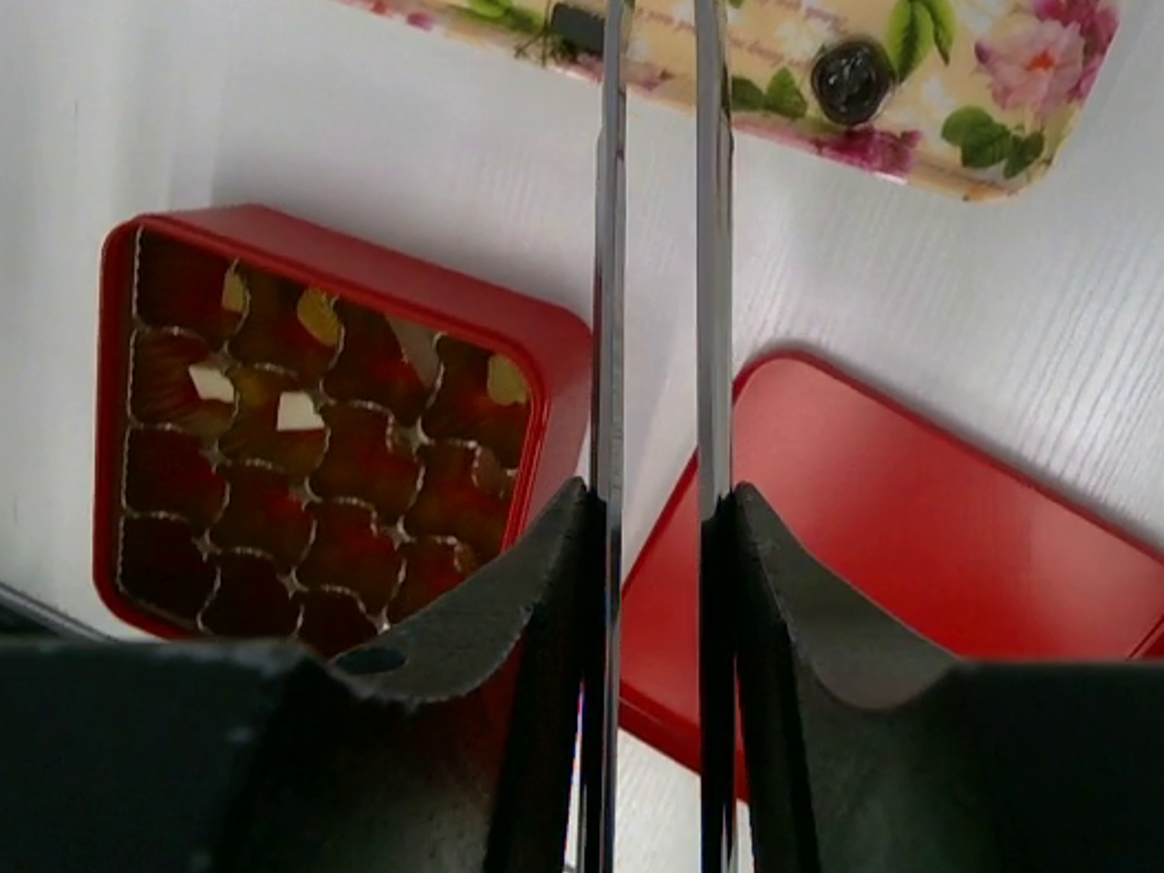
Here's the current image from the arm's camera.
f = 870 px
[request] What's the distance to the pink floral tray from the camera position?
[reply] 27.0 centimetres.
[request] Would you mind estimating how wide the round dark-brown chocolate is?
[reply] 2.4 centimetres.
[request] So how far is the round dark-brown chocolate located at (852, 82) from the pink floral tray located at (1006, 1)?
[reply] 5.4 centimetres.
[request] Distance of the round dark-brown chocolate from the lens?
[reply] 27.5 centimetres.
